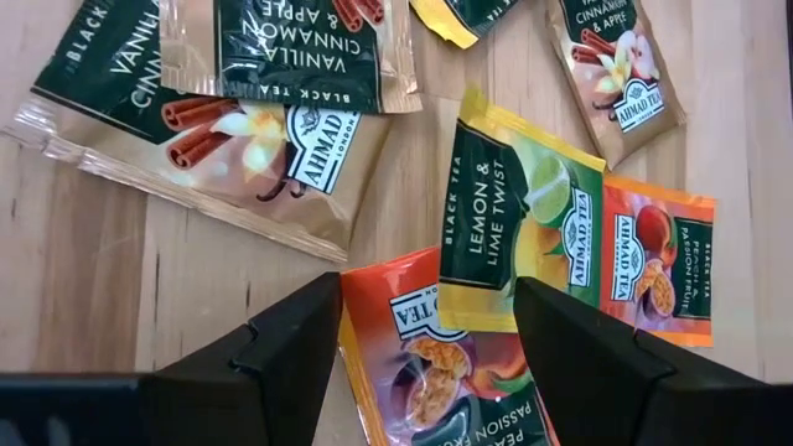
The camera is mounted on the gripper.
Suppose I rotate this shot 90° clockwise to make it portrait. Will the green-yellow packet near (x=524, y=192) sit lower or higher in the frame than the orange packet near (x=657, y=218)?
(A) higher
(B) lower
A
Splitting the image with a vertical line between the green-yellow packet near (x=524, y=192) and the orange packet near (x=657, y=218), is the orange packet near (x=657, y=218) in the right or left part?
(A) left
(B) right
B
